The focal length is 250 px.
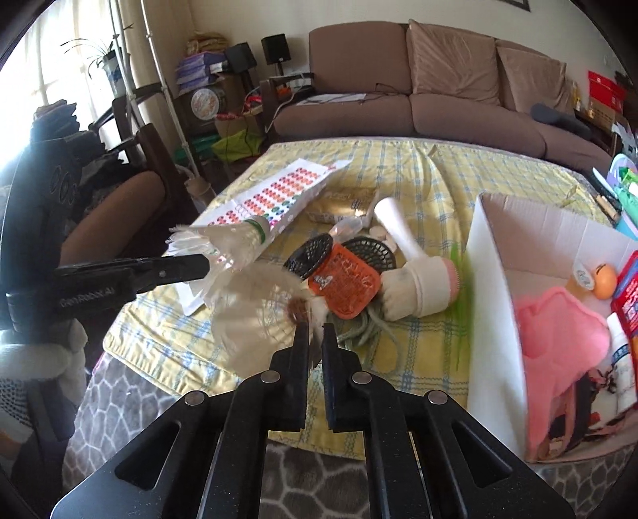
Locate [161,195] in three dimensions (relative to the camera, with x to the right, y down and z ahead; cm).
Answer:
(-51.9, -23.9, 70.1)

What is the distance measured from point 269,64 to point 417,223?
170.6 centimetres

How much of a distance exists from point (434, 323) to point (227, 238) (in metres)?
0.162

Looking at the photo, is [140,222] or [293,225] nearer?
[293,225]

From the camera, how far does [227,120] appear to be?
1.108 m

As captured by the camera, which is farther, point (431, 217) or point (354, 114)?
point (354, 114)

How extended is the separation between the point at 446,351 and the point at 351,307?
79 mm

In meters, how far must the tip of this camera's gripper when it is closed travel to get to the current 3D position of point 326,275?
0.071

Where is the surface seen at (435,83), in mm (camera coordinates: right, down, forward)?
(655, -975, 927)

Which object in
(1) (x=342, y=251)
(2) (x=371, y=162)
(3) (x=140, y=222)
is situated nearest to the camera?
(1) (x=342, y=251)

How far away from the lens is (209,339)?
0.637ft

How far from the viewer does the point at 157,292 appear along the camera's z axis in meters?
0.247

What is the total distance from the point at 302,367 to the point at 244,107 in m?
1.512

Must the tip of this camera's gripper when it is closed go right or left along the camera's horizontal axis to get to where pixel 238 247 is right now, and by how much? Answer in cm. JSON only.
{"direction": "left", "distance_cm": 5.2}

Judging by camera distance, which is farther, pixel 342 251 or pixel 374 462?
pixel 342 251

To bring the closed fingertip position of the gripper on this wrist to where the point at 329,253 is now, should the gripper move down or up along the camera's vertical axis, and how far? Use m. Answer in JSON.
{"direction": "up", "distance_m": 0.046}

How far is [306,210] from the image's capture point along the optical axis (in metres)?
0.281

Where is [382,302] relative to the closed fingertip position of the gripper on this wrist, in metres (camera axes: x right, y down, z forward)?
(0.048, -0.010, 0.039)

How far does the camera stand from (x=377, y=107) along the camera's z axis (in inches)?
32.22

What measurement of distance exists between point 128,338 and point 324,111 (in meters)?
1.013

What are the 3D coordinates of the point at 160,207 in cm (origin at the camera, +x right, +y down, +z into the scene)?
(-52.1, -19.4, 70.3)

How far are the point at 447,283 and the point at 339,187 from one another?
0.595ft

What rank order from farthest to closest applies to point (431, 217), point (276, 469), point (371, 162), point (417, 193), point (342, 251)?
point (371, 162) > point (417, 193) > point (431, 217) > point (342, 251) > point (276, 469)

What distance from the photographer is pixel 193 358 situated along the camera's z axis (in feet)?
0.599

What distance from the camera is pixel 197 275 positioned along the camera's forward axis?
15.6 centimetres

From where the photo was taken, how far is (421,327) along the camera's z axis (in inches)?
6.60

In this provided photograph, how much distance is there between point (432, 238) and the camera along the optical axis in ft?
0.762
